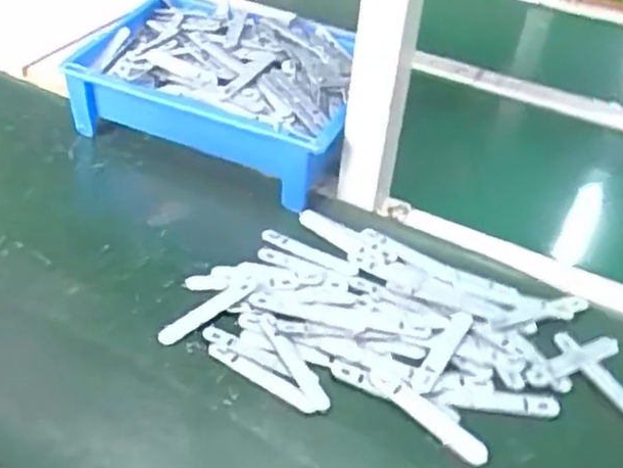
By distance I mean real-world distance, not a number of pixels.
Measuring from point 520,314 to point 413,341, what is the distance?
97mm

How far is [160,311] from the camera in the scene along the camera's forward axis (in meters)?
0.608

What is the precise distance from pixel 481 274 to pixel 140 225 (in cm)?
31.2

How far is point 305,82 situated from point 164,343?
12.68 inches

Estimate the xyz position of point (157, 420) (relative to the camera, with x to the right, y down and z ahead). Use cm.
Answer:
(-11.0, 13.2, 52.8)

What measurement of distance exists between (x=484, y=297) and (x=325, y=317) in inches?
5.37

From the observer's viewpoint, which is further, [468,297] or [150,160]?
[150,160]

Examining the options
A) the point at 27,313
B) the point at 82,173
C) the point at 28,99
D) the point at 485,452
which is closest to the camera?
the point at 485,452

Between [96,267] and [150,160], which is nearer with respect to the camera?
[96,267]

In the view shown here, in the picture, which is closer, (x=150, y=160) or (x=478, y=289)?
(x=478, y=289)

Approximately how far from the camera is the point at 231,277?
63.7 cm

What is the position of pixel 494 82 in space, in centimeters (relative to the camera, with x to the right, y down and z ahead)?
(23.3, -19.6, 98.0)

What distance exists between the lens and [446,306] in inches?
25.04

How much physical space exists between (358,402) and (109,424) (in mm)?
181

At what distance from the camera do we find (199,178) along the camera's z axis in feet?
2.509

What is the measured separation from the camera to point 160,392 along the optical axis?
1.798ft

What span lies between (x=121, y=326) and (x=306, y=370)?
0.153 meters

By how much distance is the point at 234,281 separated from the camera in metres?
0.633

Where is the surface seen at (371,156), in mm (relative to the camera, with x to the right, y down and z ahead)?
(55, -74, 716)

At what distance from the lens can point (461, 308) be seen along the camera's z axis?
634 mm

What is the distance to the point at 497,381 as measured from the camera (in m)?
0.584

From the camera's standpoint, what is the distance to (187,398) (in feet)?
1.791

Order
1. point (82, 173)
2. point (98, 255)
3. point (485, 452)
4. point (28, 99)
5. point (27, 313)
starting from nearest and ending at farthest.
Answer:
point (485, 452) → point (27, 313) → point (98, 255) → point (82, 173) → point (28, 99)
